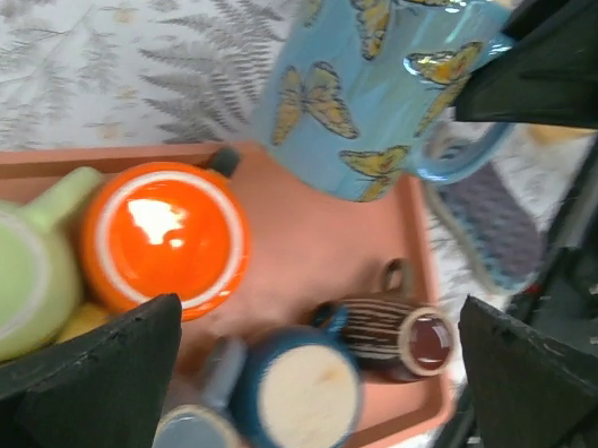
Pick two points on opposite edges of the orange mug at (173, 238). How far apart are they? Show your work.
Actual size ≈ 8.1 cm
Opposite edges: (81, 251), (248, 228)
Apparent size = √((248 − 81)² + (251 − 228)²) = 169 px
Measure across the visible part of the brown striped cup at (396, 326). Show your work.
Actual size ≈ 5.7 cm
Opposite edges: (356, 357), (426, 304)
Apparent size = √((426 − 356)² + (357 − 304)²) = 88 px
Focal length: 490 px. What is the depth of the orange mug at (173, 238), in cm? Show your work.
Distance = focal length × actual size ÷ apparent size = 490 × 8.1 ÷ 169 = 23.5 cm
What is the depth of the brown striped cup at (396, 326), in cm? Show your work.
Distance = focal length × actual size ÷ apparent size = 490 × 5.7 ÷ 88 = 31.7 cm
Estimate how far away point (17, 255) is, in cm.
19.9
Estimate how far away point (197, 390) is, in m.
0.258
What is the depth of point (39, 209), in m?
0.214
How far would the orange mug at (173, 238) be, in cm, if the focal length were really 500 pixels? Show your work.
Distance = focal length × actual size ÷ apparent size = 500 × 8.1 ÷ 169 = 24.0 cm
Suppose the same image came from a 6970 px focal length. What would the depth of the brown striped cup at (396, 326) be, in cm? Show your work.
Distance = focal length × actual size ÷ apparent size = 6970 × 5.7 ÷ 88 = 451.5 cm
